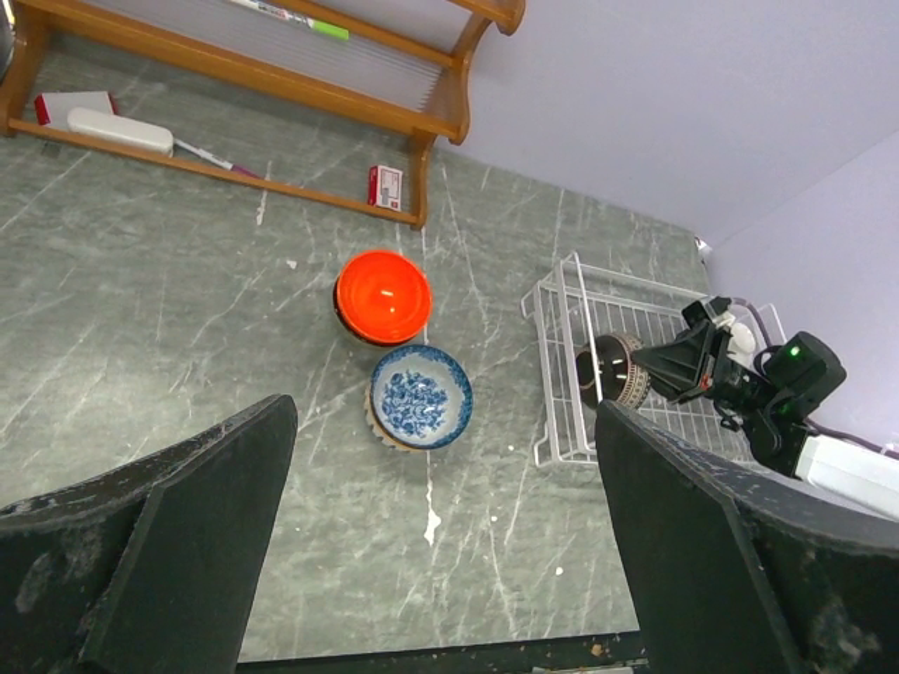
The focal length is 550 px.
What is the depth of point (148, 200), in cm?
63.7
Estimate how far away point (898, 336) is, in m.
0.80
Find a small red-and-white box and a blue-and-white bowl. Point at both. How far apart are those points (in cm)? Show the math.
Small red-and-white box: pixel (385, 181), depth ≈ 77.2 cm
Blue-and-white bowl: pixel (419, 392), depth ≈ 65.3 cm
Difference across the image ≈ 29.0 cm
Depth difference = 77.2 − 65.3 = 11.9 cm
Total distance = √(difference across the image² + depth difference²) = √(29.0² + 11.9²) = 31.3 cm
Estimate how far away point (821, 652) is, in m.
0.06
